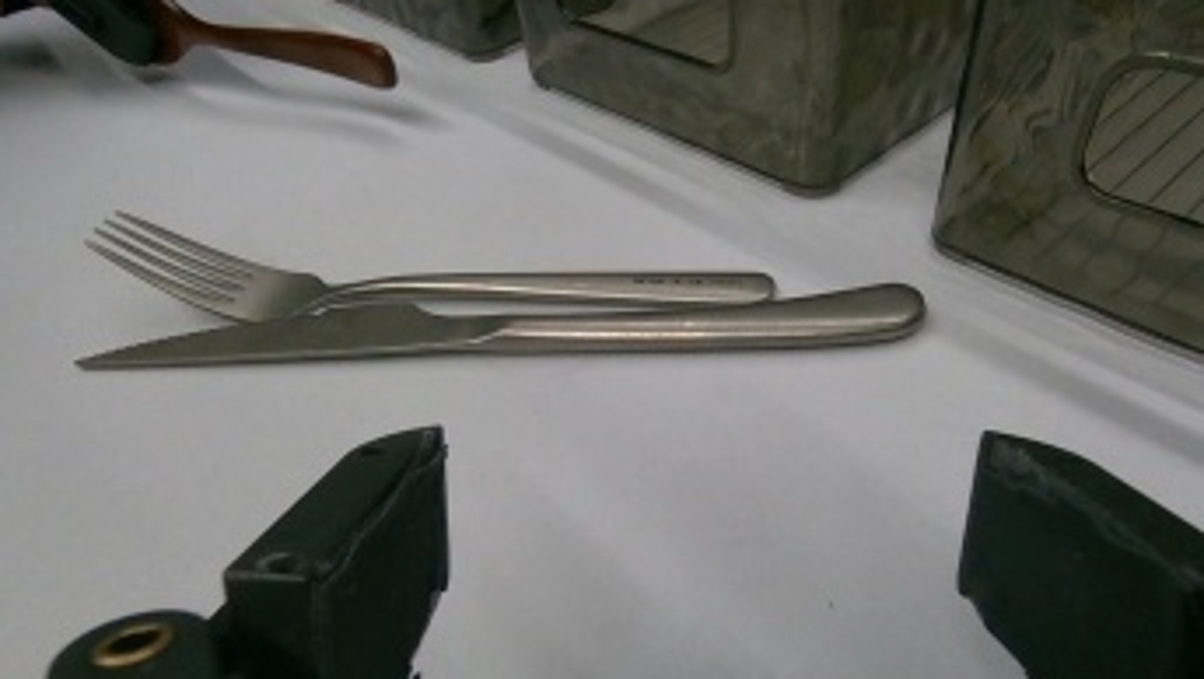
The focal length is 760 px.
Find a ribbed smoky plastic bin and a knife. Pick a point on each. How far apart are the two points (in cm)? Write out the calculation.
Ribbed smoky plastic bin: pixel (792, 82), depth ≈ 21.2 cm
Knife: pixel (862, 316), depth ≈ 18.8 cm
Offset in the image plane ≈ 7.0 cm
Depth offset = 21.2 - 18.8 = 2.4 cm
Straight-line distance = √(offset in the image plane² + depth offset²) = √(7.0² + 2.4²) = 7.4 cm
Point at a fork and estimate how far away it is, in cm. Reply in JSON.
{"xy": [250, 292], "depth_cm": 22.7}
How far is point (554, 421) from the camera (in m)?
0.181
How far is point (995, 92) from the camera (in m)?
0.175
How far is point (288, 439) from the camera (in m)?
0.187
